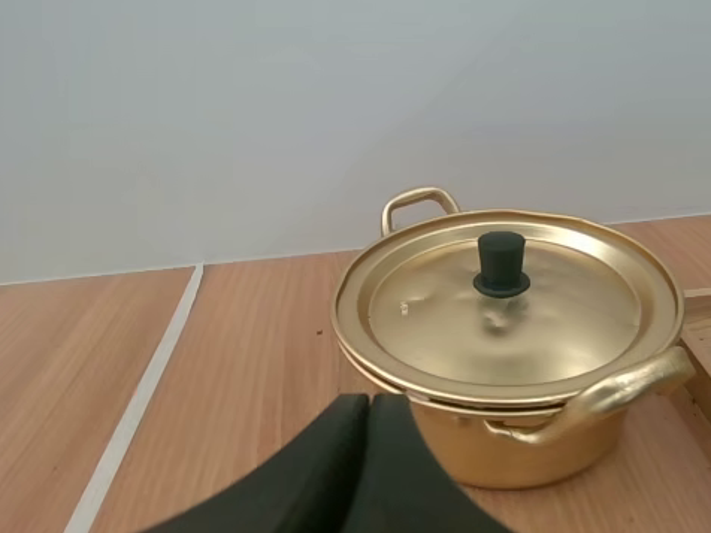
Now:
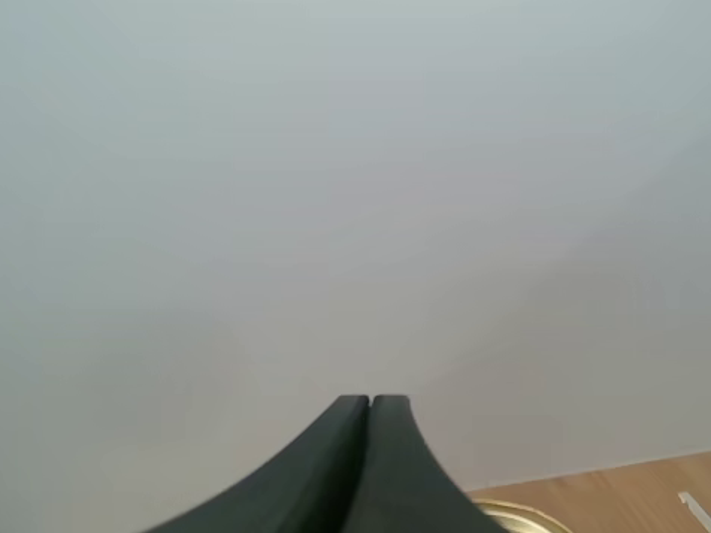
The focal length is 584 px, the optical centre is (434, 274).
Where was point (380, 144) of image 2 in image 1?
out of view
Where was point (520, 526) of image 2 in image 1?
[561, 237]
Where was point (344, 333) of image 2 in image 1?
out of view
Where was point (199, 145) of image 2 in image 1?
out of view
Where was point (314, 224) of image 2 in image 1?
out of view
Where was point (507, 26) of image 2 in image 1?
out of view
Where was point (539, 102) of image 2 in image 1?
out of view
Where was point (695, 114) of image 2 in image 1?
out of view
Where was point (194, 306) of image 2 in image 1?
out of view
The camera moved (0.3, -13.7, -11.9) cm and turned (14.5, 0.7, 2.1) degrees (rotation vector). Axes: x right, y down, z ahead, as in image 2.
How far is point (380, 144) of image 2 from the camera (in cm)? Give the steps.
Match in image 1: out of view, so can't triangulate
Depth by eye ≈ 49.7 cm
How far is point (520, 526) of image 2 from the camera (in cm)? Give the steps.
Match in image 1: (561, 237)
Lens distortion: small
Without the rotation = (561, 237) rotated by (-14.5, -0.7, -2.1) degrees = (557, 381)
Shift in y = 381 - 526 = -145 px
Pixels from centre = 381 - 274 = 107 px
Depth = (focal length × move down - pixels from centre × move ahead) / shift = (584 × (-13.7) - 107 × (-11.9)) / (-145) = (-8000.8 - (-1273.3)) / (-145) = -6727.5 / (-145) = 46.4 cm
